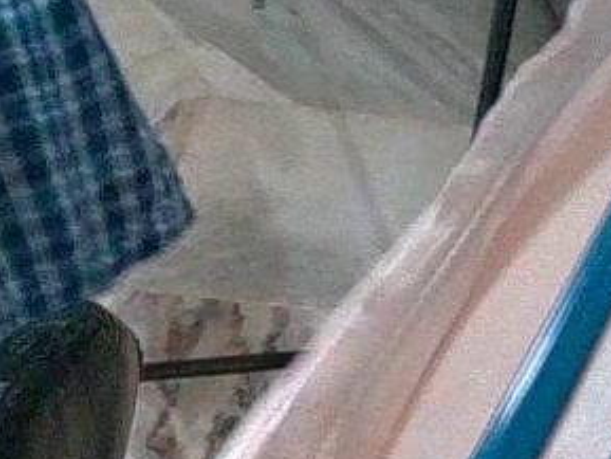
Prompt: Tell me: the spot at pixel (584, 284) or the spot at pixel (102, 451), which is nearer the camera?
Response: the spot at pixel (102, 451)

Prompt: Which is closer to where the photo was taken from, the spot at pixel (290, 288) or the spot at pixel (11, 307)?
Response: the spot at pixel (11, 307)

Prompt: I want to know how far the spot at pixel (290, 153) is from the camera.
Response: approximately 1055 mm

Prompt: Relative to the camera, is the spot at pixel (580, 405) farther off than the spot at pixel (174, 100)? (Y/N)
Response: N

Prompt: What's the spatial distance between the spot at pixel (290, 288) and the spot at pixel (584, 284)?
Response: approximately 829 mm

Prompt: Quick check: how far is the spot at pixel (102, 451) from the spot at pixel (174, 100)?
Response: approximately 1020 mm

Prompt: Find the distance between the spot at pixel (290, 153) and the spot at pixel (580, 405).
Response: approximately 968 mm

